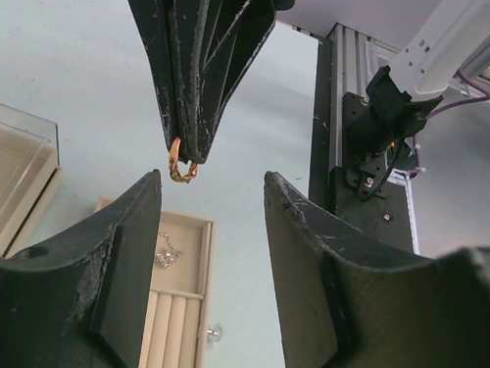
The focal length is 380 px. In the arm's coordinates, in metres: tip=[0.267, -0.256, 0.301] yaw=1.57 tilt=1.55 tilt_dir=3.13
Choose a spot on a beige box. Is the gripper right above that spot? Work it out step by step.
Beige box: at (175, 326)
Where the gripper would land: (133, 332)
Gap right in the picture ~ 0.040 m
Gap up in the picture ~ 0.005 m
Picture right, in the arm's axes = (cos(yaw), sin(yaw)) = (cos(1.57), sin(1.57)) = (0.001, 1.000)
Picture up, in the arm's axes = (-sin(yaw), cos(yaw)) = (-1.000, 0.001)
Move = gap right * picture right + gap up * picture up = 0.040 * (0.001, 1.000) + 0.005 * (-1.000, 0.001) = (-0.005, 0.040) m
Target = tip + move = (0.267, -0.256) + (-0.005, 0.040) = (0.262, -0.216) m
Distance to move = sqrt((-0.005)**2 + 0.040**2) = 0.040 m
Lined up (within 0.02 m)? 0.040 >= 0.02, so no
